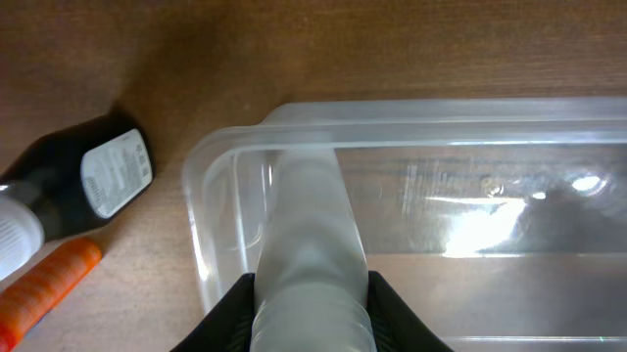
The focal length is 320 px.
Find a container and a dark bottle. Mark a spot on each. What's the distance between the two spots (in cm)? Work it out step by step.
Container: at (486, 179), depth ≈ 20.8 cm
Dark bottle: at (83, 171), depth ≈ 14.4 cm
Offset across the image ≈ 21.8 cm
Depth offset = 20.8 - 14.4 = 6.4 cm
Total distance = √(offset across the image² + depth offset²) = √(21.8² + 6.4²) = 22.7 cm
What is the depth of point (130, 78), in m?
0.187
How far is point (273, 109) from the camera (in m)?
0.193
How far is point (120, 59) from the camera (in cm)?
18.3
